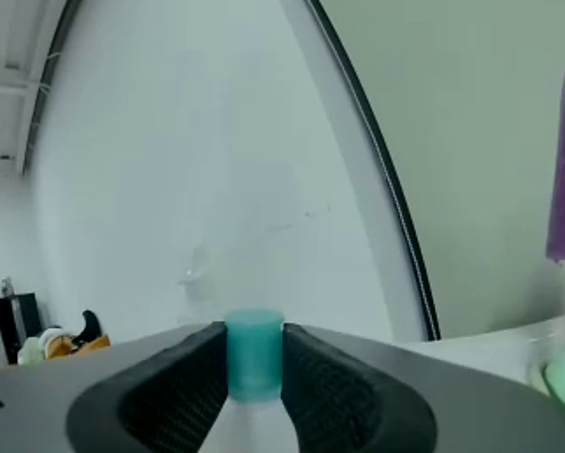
The range from the camera to the spot at pixel (51, 125) is 1492 millimeters.
The range from the camera to the spot at pixel (179, 311) is 615 millimeters.
The range from the camera to the spot at pixel (392, 7) is 408 millimeters.
The range from the camera to the spot at pixel (32, 313) is 2158 millimeters.
The range from the camera to the spot at pixel (313, 304) is 393 millimeters.
The range from the camera to the spot at pixel (65, 237) is 1326 millimeters.
